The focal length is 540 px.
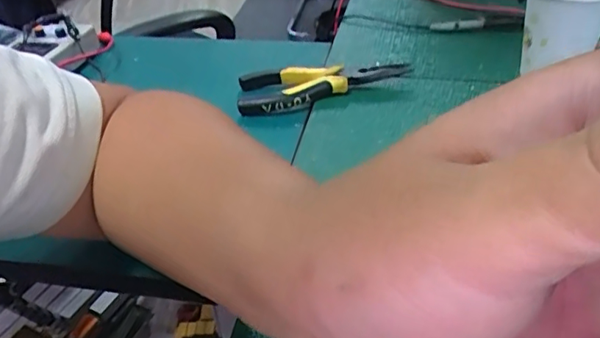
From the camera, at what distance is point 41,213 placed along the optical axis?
0.28 metres

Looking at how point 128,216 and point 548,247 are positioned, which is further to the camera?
point 128,216

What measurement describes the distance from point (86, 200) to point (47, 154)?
4.2cm

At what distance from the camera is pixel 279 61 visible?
0.61 m

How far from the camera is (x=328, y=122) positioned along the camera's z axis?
0.46m

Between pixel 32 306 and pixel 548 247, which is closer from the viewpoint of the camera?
pixel 548 247

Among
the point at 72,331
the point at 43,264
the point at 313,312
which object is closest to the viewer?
the point at 313,312

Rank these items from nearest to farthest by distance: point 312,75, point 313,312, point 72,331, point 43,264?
point 313,312, point 43,264, point 312,75, point 72,331

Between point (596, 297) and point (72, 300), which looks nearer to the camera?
point (596, 297)

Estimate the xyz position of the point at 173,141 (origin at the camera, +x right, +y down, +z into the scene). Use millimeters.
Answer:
(-63, -14, 269)

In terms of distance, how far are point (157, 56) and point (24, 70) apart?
12.09 inches

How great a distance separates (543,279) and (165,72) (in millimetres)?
524

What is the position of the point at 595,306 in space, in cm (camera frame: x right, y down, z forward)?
(7.1, 3.3, 13.0)

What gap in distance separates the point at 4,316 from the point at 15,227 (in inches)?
27.69

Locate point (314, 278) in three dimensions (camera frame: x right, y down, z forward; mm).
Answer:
(3, 24, 119)

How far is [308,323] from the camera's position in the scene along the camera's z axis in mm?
129

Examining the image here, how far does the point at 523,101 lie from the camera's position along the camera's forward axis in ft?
0.38

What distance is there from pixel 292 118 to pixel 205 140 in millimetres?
228

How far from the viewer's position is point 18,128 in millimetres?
260

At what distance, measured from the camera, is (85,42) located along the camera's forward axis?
1.862 ft

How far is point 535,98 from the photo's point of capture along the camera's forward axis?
0.372ft

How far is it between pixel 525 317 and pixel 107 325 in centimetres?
83.1

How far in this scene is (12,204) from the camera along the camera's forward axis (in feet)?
0.86
